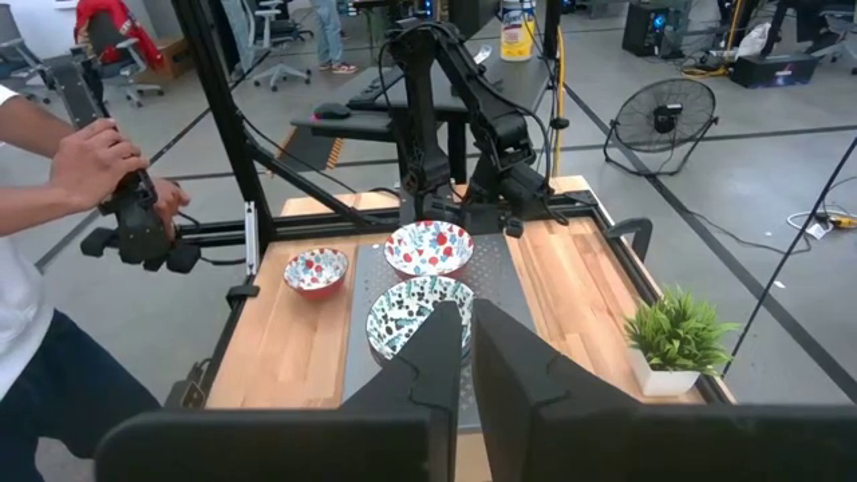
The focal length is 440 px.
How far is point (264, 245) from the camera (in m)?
0.947
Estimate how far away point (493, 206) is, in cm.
73.5
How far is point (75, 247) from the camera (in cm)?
251.5
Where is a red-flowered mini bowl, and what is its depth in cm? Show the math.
Location: (430, 245)
Endpoints: (384, 250), (473, 246)
Apparent span = √((473 - 384)² + (250 - 246)²) = 89 px
Real span ≈ 12.0 cm
Distance from the camera = focal length · real span / apparent span = 440 · 12.0 / 89 = 59.3 cm
